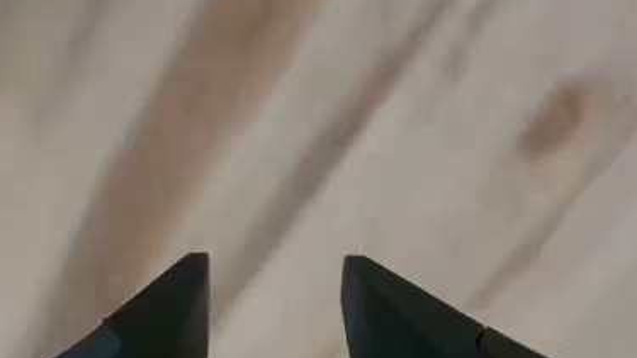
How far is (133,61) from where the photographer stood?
23.1 centimetres

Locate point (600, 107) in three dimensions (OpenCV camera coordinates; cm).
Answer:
(11.7, -3.0, 25.2)

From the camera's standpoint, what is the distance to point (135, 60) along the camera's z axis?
0.231 meters

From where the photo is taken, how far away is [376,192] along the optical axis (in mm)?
256

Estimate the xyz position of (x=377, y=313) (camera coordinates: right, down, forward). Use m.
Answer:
(0.009, 0.021, 0.088)

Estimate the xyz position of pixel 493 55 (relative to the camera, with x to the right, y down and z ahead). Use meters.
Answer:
(0.071, -0.051, 0.242)

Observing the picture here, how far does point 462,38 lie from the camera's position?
23.9cm

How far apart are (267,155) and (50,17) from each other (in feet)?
0.366

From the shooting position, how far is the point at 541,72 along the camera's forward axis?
245mm

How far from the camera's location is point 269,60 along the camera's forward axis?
23.5 centimetres

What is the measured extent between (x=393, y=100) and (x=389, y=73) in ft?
0.039

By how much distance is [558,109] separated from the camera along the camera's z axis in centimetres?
25.1

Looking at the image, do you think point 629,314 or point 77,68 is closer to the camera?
point 77,68

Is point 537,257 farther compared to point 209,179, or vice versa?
point 537,257

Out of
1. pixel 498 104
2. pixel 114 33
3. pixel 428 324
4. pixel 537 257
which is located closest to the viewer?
pixel 428 324

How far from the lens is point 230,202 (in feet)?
0.832

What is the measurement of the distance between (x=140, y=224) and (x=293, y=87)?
9.7cm

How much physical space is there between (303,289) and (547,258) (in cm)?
11.4

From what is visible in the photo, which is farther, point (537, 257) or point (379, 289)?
point (537, 257)

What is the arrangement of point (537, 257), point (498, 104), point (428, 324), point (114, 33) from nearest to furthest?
1. point (428, 324)
2. point (114, 33)
3. point (498, 104)
4. point (537, 257)

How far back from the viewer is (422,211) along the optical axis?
0.856 ft

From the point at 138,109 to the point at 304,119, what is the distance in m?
0.074
